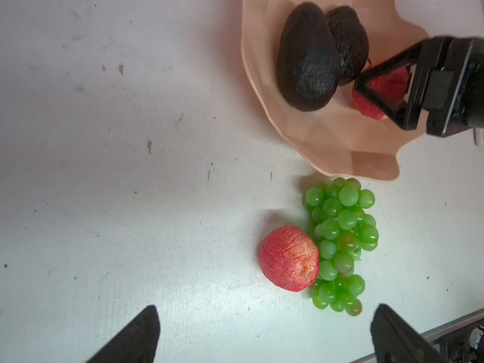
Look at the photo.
What displacement of the avocado at (307,64), in camera-frame left/right, up/down and forward/back, would make it coincide with the glossy fruit bowl at (349,144)? [cm]
6.2 to the right / 5.9 down / 6.4 forward
Along the camera's axes, how far is it from the avocado at (307,64) to the red apple at (288,254) in each of left/right, up/down and forward/back? [cm]
1.8 to the left / 16.3 down / 0.8 back
